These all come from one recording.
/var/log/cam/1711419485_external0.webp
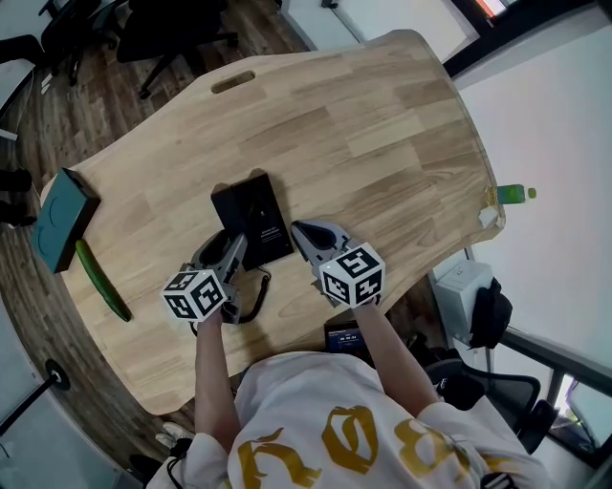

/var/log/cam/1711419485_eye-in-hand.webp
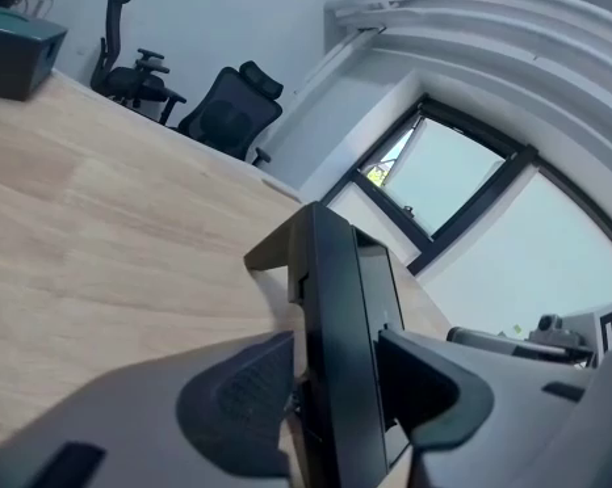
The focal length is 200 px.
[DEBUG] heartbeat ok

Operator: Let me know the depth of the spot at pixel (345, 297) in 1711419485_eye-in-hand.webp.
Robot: 109 millimeters from the camera.
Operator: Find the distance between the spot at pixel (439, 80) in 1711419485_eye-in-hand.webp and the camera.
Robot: About 879 millimeters.
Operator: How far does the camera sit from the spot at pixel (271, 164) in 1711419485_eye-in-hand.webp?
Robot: I'd estimate 1815 millimeters.
